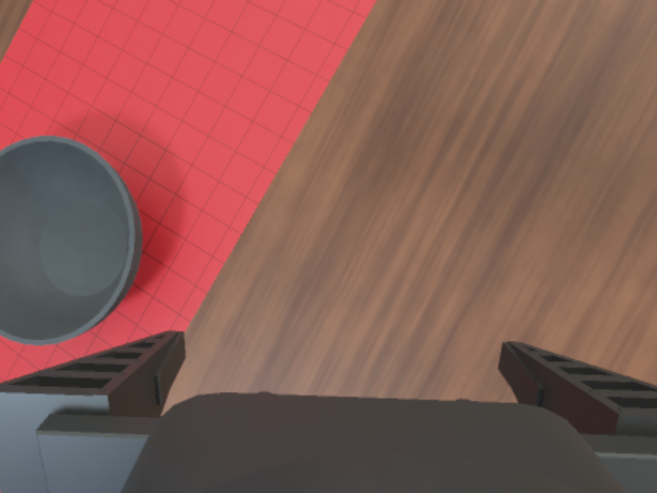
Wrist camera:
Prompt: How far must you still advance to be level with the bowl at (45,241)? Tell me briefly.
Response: 6.2 inches or so.

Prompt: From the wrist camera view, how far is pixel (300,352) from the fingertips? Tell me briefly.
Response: About 5.1 inches from pixel (300,352).

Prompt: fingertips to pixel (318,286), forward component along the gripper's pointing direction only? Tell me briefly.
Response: 4.9 inches ahead.

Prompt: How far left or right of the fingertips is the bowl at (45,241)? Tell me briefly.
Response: Probably 6.9 inches to the left.

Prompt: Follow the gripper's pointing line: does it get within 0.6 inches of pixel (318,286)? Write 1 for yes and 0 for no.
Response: 0

